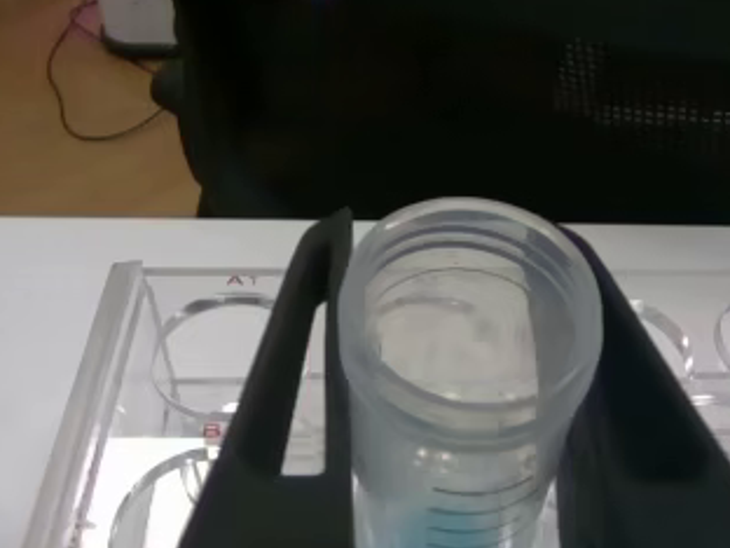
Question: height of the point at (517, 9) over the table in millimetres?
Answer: 53 mm

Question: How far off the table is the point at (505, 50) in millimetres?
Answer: 17 mm

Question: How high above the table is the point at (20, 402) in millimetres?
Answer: 0 mm

